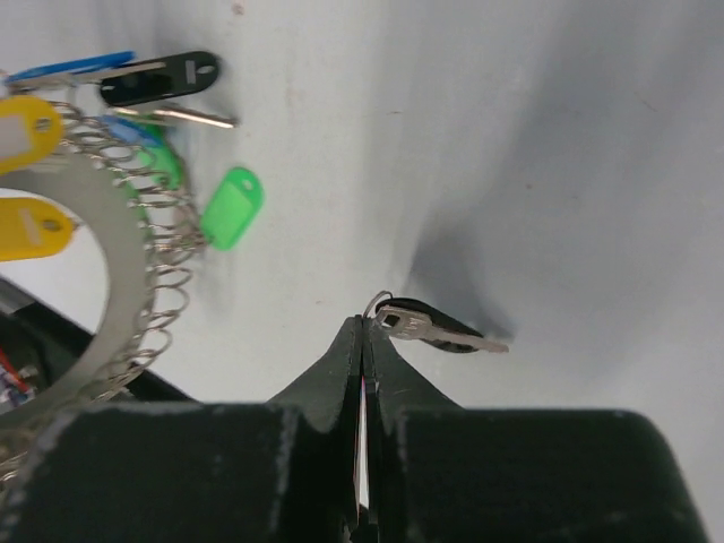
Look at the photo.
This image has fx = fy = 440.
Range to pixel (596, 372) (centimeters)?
16.0cm
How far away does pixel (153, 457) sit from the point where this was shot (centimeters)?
3.2cm
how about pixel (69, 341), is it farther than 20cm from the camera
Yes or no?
yes
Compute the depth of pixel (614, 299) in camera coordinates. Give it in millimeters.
145mm
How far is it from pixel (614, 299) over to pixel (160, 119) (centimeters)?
19.9cm
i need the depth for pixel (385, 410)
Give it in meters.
0.072m
